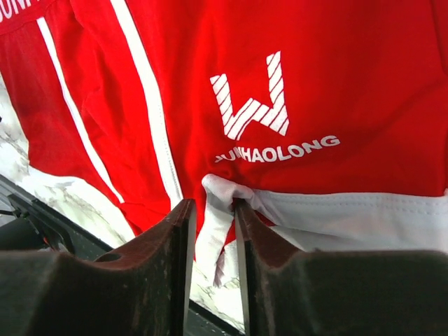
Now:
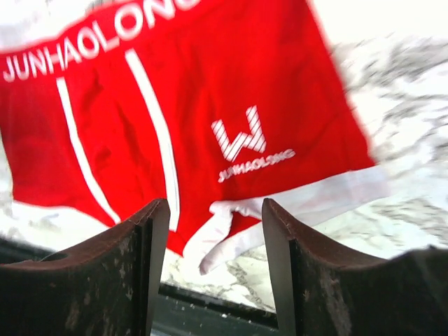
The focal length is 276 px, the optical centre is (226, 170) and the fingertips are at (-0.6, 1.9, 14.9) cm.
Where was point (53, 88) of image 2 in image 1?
[37, 31]
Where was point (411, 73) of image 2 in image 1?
out of view
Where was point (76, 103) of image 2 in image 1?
[59, 49]
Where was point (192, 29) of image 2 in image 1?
out of view
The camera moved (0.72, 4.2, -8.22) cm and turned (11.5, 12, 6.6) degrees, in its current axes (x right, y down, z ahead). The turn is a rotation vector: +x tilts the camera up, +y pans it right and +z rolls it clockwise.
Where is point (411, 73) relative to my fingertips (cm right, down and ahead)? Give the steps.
Same point in image 1: out of view, so can't triangulate
Estimated depth ≈ 14.8 cm
Right of the camera ≈ 10.1 cm
Down from the camera ≈ -5.3 cm
From the fingertips = (right, down, depth) - fingertips = (10.1, -5.3, 14.8) - (-0.6, 1.9, 14.9) = (10.7, -7.2, -0.1) cm
Is that point where the fingertips would close? no
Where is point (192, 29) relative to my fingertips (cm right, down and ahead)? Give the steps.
Same point in image 1: out of view, so can't triangulate
Estimated depth ≈ 18.2 cm
Right of the camera = (x - centre x) × depth / focal length = (192 - 226) × 18.2 / 276 = -2.2 cm
Down from the camera = (y - centre y) × depth / focal length = (29 - 170) × 18.2 / 276 = -9.3 cm
From the fingertips = (right, down, depth) - fingertips = (-2.2, -9.3, 18.2) - (-0.6, 1.9, 14.9) = (-1.6, -11.2, 3.3) cm
Is that point where the fingertips would close? no
